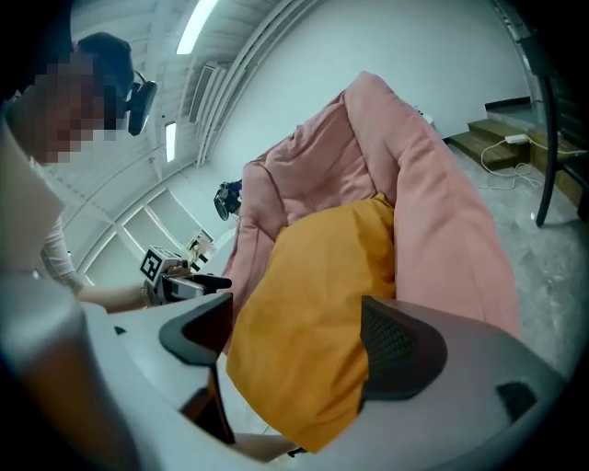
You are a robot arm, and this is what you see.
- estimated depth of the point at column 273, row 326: 20 centimeters.
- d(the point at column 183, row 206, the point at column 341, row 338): 459 centimeters.
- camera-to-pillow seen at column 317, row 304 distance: 18 centimeters.
